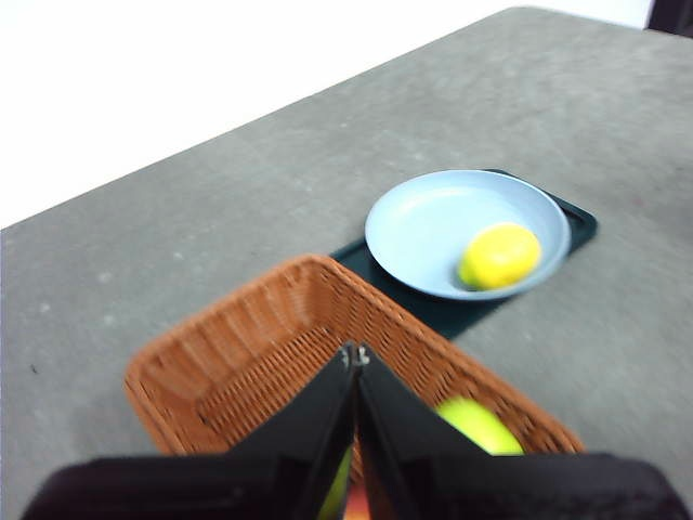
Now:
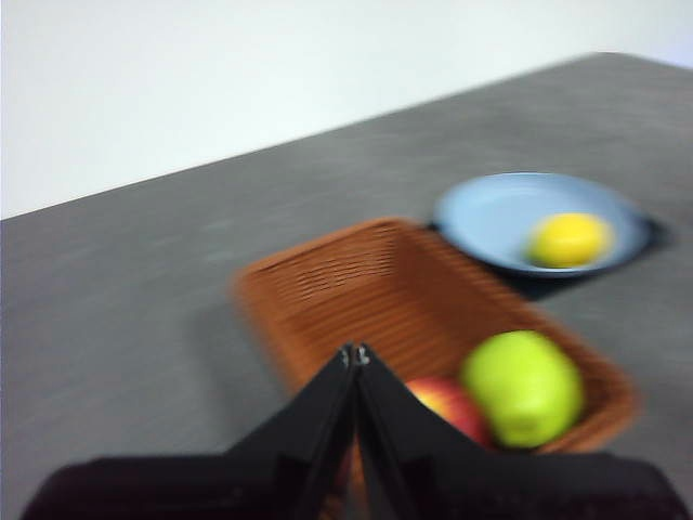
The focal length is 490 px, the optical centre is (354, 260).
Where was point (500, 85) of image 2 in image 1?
[409, 55]
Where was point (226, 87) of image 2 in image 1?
[92, 100]
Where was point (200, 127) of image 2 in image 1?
[69, 151]
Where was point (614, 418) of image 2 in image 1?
hidden
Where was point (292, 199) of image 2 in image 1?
[193, 229]
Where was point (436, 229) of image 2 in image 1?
[360, 250]
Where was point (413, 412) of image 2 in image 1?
on the gripper
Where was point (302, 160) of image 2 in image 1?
[200, 175]
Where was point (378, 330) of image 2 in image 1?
hidden
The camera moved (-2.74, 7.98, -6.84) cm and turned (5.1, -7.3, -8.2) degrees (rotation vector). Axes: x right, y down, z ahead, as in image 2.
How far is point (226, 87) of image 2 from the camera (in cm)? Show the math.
Same point in image 1: (92, 100)
Lens distortion: small
Without the rotation = (92, 100) rotated by (-5.1, 7.3, 8.2) degrees = (193, 126)
Shift in y = 126 − 87 = 39 px
Pixels from centre = 126 − 260 = -134 px
Depth = (focal length × move down − pixels from centre × move ahead) ÷ shift = (490 × 7.98 − (-134) × (-6.84)) ÷ 39 = (3910.2 − 916.56) ÷ 39 = 2993.64 ÷ 39 = 76.8 cm
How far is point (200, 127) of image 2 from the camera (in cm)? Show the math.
Same point in image 1: (69, 151)
Lens distortion: small
Without the rotation = (69, 151) rotated by (-5.1, 7.3, 8.2) degrees = (165, 169)
Shift in y = 169 − 127 = 42 px
Pixels from centre = 169 − 260 = -91 px
Depth = (focal length × move down − pixels from centre × move ahead) ÷ shift = (490 × 7.98 − (-91) × (-6.84)) ÷ 42 = (3910.2 − 622.44) ÷ 42 = 3287.76 ÷ 42 = 78.3 cm
